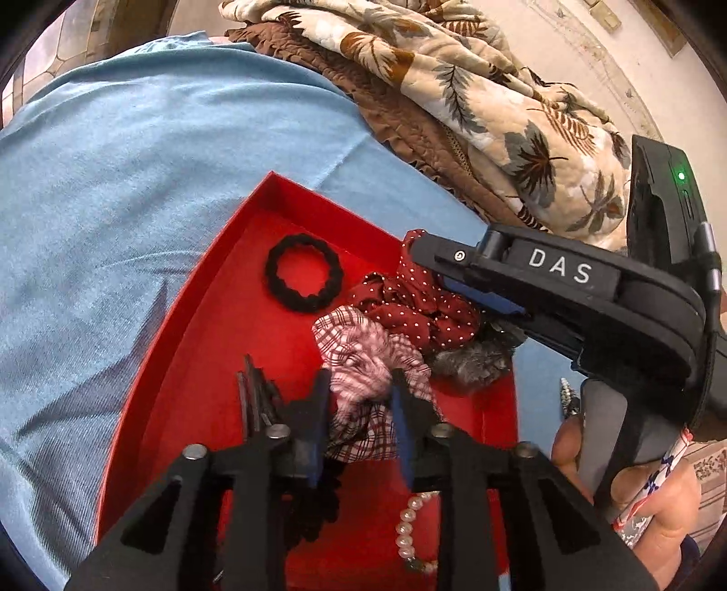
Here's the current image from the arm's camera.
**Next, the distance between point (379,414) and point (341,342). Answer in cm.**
3.7 cm

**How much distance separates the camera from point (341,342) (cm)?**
12.6 cm

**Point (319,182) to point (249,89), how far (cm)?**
19.9 cm

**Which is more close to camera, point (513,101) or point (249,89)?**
point (249,89)

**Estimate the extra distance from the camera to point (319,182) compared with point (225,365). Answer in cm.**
11.7 cm

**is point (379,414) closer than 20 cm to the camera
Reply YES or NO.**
YES

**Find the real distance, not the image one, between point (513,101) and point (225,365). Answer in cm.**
51.2 cm

